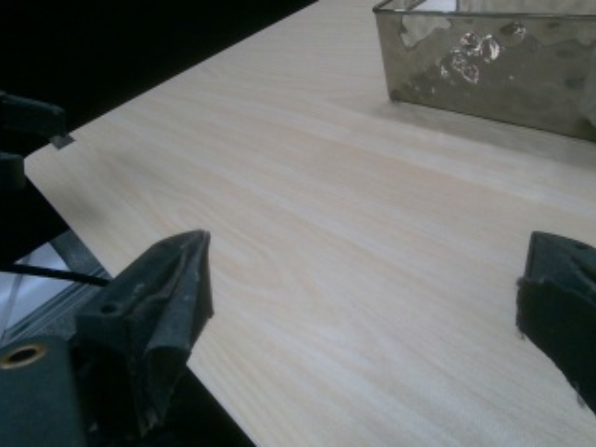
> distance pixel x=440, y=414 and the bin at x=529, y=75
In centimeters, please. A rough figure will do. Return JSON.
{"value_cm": 21}
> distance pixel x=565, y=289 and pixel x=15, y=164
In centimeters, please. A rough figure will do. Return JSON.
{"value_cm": 30}
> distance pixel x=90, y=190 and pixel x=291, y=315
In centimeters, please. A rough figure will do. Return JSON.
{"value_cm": 26}
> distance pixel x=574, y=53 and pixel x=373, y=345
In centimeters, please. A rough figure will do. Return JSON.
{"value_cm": 20}
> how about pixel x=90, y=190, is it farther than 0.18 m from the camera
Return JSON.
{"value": true}
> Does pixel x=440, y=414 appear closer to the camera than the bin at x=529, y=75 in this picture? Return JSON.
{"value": true}
